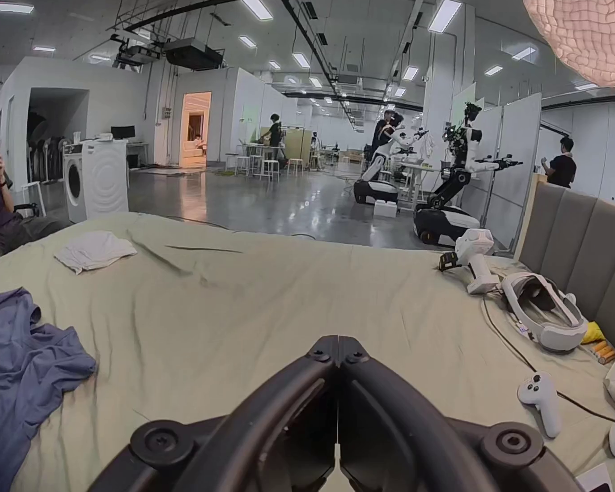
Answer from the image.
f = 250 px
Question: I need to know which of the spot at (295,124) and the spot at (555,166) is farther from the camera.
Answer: spot at (295,124)

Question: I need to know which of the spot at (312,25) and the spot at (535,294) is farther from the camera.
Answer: spot at (312,25)

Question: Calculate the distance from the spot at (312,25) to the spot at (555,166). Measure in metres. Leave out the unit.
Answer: 6.69

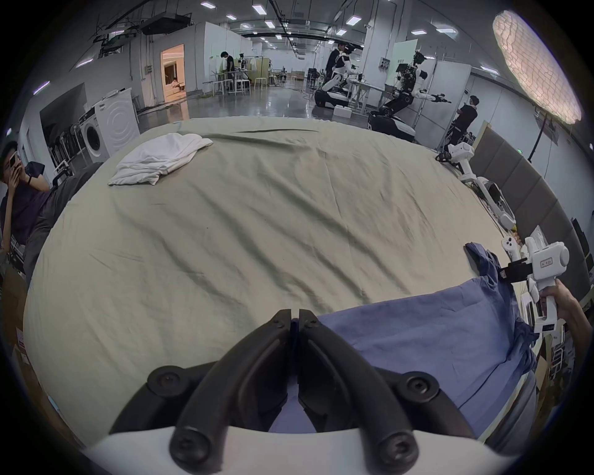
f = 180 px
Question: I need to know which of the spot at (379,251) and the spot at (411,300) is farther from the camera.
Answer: spot at (379,251)

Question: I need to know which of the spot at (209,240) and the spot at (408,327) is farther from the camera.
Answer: spot at (209,240)

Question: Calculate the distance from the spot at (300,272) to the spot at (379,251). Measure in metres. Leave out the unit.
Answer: 0.12

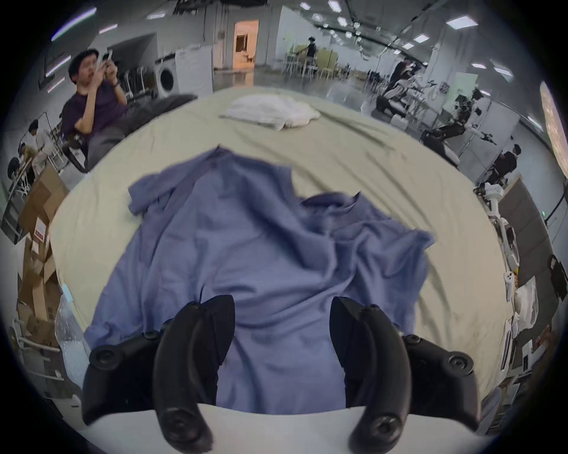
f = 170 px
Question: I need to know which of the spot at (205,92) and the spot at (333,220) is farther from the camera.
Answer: spot at (205,92)

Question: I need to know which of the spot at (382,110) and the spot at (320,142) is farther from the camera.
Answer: spot at (382,110)

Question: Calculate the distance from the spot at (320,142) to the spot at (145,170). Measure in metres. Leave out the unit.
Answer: 0.41

